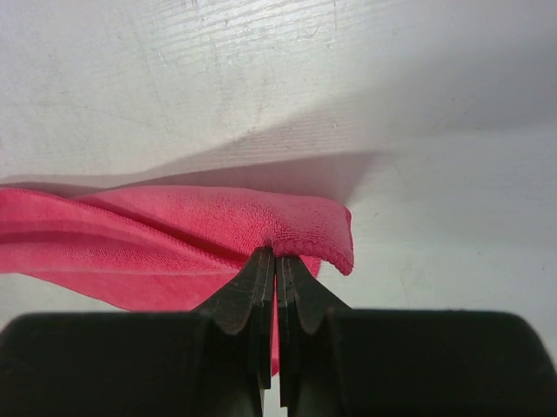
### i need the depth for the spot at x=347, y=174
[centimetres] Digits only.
20.8

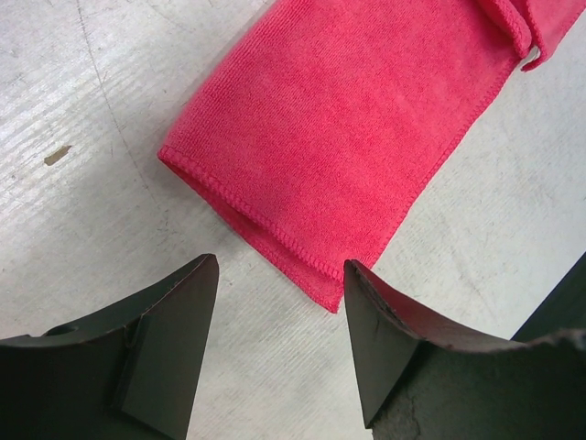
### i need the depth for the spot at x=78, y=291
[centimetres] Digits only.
17.0

